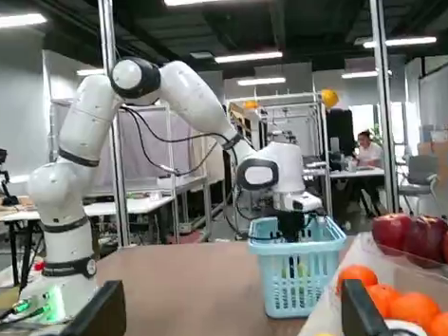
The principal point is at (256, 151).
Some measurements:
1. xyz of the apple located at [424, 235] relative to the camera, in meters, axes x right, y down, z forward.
0.270, 0.135, 0.587
